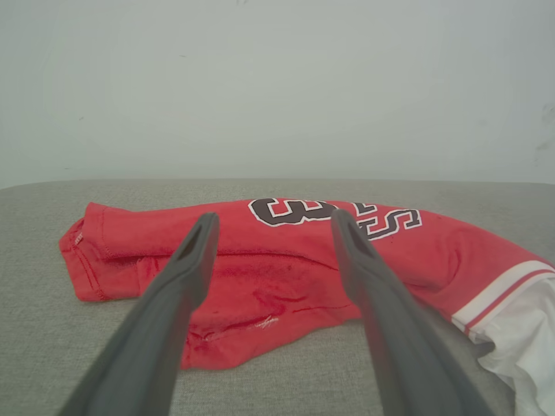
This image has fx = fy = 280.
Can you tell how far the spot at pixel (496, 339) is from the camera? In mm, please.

196 mm

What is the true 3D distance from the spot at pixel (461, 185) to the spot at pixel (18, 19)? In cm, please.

80.5 cm

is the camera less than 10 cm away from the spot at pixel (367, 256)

yep

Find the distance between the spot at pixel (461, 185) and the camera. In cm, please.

47.4 cm

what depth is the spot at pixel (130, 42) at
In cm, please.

48.2 cm

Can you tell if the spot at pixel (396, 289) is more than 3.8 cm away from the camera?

yep

